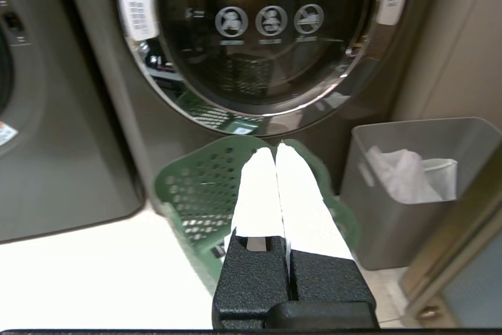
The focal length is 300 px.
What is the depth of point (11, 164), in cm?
68.4
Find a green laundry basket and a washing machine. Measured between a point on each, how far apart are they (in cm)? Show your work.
Green laundry basket: pixel (198, 182), depth: about 72.9 cm
Washing machine: pixel (276, 70), depth: about 63.0 cm
Difference across the image: about 30.0 cm
Depth difference = 72.9 - 63.0 = 9.9 cm
Total distance = sqrt(difference across the image^2 + depth difference^2) = sqrt(30.0^2 + 9.9^2) = 31.6 cm
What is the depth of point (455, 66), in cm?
67.3
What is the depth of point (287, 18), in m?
0.561
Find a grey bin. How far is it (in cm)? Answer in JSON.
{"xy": [462, 138], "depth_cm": 81.5}
